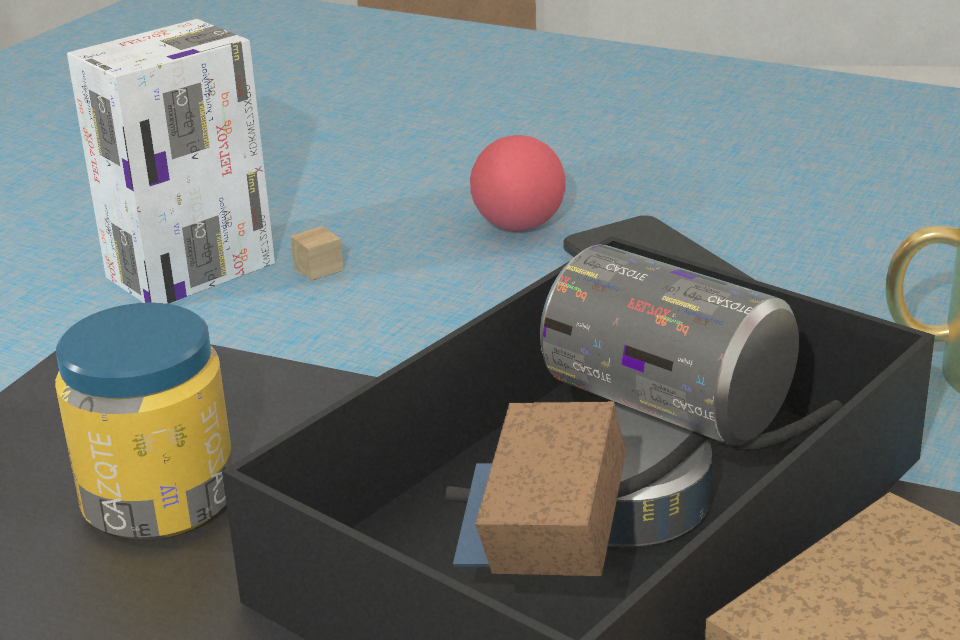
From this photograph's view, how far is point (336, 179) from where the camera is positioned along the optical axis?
1162 mm

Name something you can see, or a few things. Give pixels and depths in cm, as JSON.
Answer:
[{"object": "box", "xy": [174, 159], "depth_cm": 95.6}, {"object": "block", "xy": [317, 253], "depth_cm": 100.6}]

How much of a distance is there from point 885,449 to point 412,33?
32.71 inches

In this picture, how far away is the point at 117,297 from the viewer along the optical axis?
3.289 ft

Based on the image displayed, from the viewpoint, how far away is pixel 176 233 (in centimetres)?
97.6

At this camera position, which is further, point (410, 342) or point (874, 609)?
point (410, 342)

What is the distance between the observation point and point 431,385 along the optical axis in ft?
2.562

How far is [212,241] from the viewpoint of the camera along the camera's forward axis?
3.270 ft

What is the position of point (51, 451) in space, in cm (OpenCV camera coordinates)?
(-23.7, 7.3, 84.1)

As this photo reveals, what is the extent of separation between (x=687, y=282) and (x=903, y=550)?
16.7 centimetres

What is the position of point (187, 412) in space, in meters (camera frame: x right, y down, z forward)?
(-0.142, 0.045, 0.737)

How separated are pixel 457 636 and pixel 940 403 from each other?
364mm

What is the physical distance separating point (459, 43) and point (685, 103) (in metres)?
0.262

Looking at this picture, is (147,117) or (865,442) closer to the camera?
(865,442)

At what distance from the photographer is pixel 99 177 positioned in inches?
38.53

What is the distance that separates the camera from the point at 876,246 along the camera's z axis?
3.368ft

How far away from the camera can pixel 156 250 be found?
3.184ft

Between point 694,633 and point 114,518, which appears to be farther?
point 114,518
